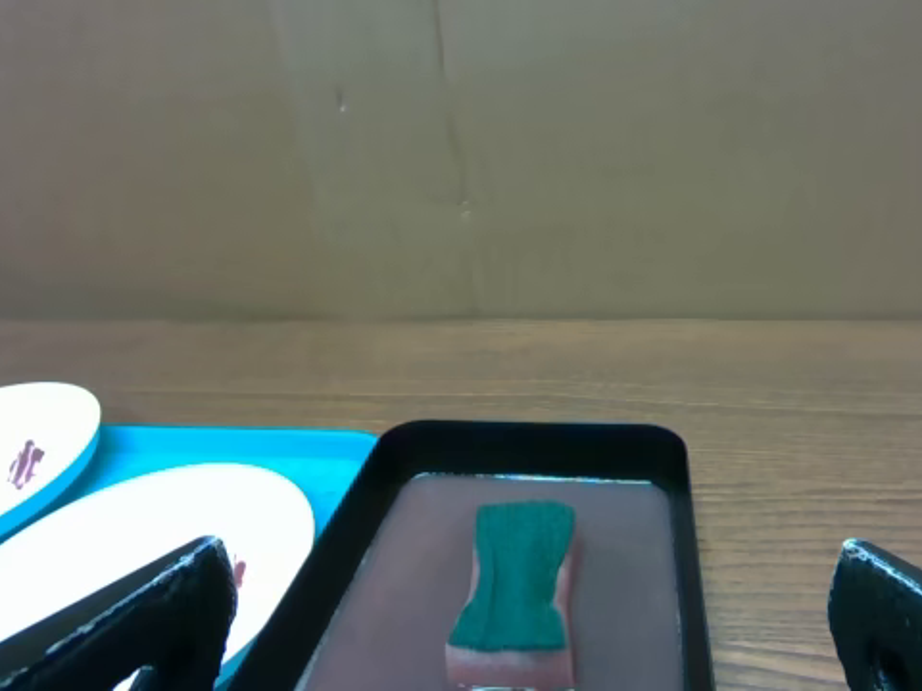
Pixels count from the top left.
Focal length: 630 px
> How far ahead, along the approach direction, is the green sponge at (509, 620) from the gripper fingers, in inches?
approximately 5 inches
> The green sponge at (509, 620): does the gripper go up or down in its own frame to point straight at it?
down
